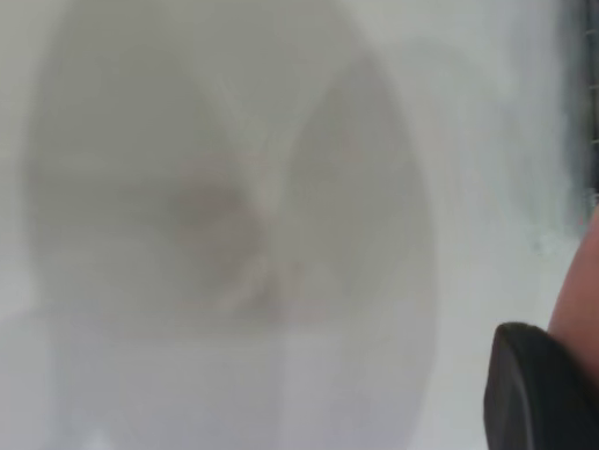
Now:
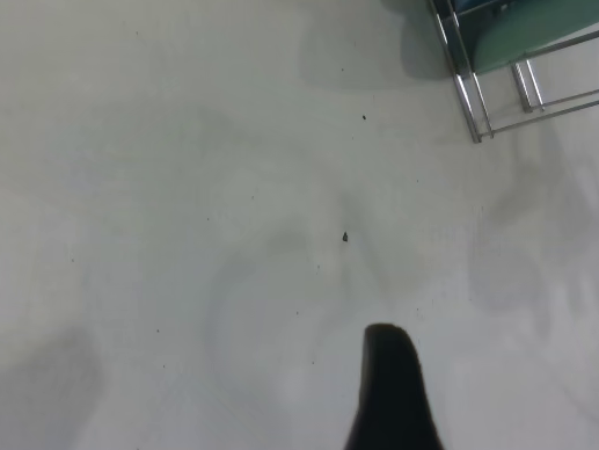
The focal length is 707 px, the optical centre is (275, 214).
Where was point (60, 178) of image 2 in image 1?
[362, 188]
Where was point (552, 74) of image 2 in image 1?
out of view
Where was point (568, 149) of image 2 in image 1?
out of view
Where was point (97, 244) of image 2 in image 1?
[369, 252]
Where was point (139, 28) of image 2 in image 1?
[426, 99]
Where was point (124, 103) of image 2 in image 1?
[406, 151]
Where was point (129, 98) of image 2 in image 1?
[409, 148]
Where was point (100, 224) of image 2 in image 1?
[373, 237]
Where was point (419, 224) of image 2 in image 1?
hidden
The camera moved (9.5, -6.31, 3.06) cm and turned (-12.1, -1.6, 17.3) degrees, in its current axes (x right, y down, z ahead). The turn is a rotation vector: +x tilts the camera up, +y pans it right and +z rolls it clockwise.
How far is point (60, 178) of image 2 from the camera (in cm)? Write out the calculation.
Same point in image 1: (362, 188)
Lens distortion: small
With the camera's turn undone = (362, 188) rotated by (12.1, 1.6, -17.3) degrees = (350, 8)
Shift in x = 350 - 60 = 290 px
Pixels from centre = 350 - 275 = 75 px
Depth = (focal length * move right - pixels from centre * move ahead) / shift = (707 * 9.5 - 75 * 3.06) / 290 = (6716.5 - 229.5) / 290 = 6487 / 290 = 22.4 cm
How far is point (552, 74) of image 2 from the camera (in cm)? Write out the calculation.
Same point in image 1: out of view, so can't triangulate
Depth by eye ≈ 52.5 cm
